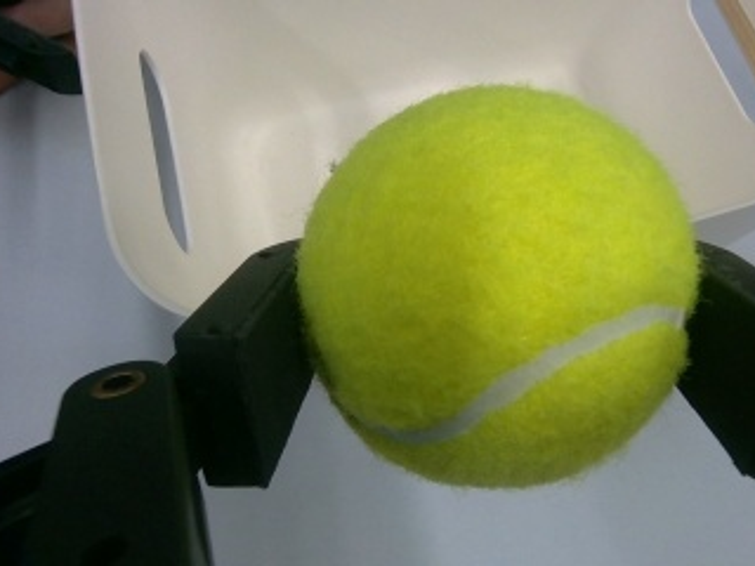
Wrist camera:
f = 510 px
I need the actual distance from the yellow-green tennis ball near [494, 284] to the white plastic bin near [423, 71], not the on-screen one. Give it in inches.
around 11.1 inches
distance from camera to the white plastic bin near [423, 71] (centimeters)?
around 31.6 centimeters
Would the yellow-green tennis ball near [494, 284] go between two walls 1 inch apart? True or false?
false
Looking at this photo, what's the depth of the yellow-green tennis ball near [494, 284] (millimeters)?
around 67 millimeters
